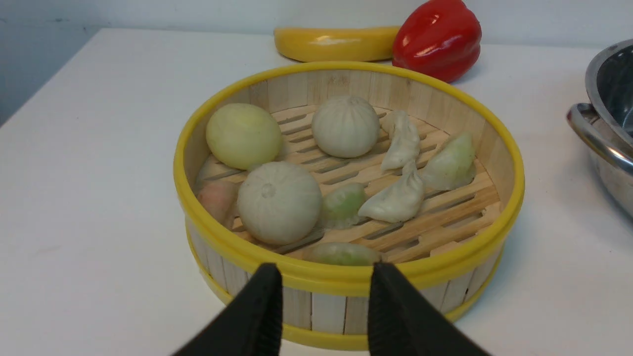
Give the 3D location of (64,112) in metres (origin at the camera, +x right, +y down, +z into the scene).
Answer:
(-0.238, -0.067, 0.421)

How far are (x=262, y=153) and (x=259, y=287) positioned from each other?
0.220m

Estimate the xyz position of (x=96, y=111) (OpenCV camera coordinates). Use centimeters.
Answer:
(-21.0, -6.9, 42.4)

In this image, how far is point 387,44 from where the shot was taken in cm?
49.1

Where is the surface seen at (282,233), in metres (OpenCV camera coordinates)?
(-0.021, 0.028, 0.253)

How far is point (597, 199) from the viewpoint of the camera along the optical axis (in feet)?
1.120

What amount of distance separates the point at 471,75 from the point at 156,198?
352 mm

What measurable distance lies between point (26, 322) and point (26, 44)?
1.595 ft

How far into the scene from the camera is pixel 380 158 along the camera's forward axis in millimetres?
332

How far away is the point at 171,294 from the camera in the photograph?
0.891ft

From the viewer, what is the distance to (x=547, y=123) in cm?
41.9

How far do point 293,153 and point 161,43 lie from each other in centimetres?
30.2

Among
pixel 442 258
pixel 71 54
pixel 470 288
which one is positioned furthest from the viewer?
pixel 71 54

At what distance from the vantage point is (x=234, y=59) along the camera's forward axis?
0.511 m

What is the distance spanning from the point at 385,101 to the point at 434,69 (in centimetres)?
10.3

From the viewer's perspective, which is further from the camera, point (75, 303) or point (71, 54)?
point (71, 54)

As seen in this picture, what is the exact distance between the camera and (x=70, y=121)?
0.410 metres

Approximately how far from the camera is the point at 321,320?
22.4cm

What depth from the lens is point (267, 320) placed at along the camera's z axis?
89mm

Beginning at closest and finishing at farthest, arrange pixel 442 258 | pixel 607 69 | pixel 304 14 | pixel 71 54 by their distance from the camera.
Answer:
1. pixel 442 258
2. pixel 607 69
3. pixel 304 14
4. pixel 71 54

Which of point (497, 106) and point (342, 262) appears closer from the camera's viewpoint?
point (342, 262)

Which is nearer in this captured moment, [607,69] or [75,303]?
[75,303]

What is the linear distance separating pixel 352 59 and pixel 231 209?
0.276 meters
